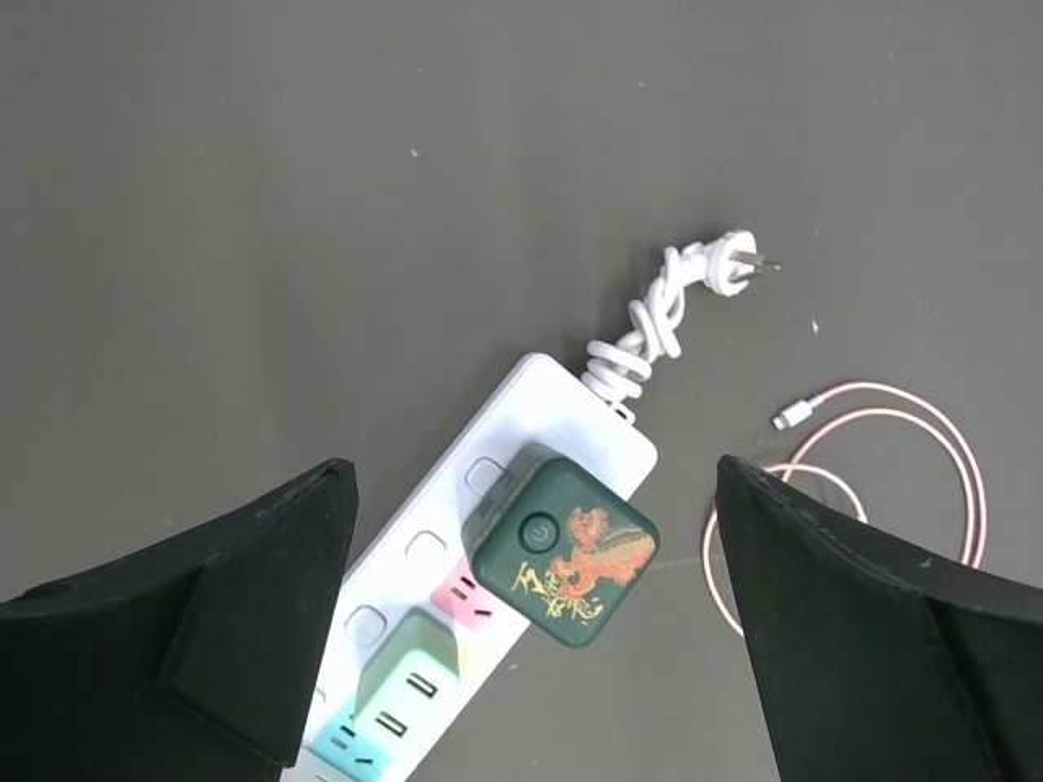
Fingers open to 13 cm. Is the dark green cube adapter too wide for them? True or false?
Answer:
False
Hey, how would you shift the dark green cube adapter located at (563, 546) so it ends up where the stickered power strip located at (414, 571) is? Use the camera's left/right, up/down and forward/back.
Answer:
Left: 6.2 cm, down: 2.2 cm and forward: 4.8 cm
